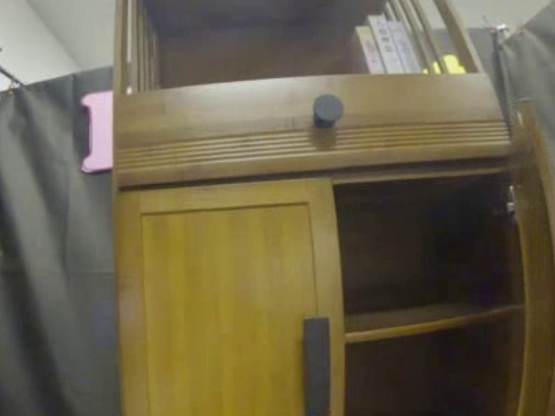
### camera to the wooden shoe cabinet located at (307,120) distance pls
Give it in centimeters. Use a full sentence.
The wooden shoe cabinet located at (307,120) is at a depth of 49.8 centimeters.

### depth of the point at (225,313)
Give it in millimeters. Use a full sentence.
The distance between the lens and the point at (225,313) is 456 millimeters.

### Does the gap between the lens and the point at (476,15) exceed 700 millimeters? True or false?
True

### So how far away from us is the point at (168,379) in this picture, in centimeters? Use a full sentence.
The depth of the point at (168,379) is 44.0 centimeters.

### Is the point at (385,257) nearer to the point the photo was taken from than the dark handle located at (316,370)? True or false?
False

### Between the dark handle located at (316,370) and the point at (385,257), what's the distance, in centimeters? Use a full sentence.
The point at (385,257) lies at a distance from the dark handle located at (316,370) of about 42.1 centimeters.

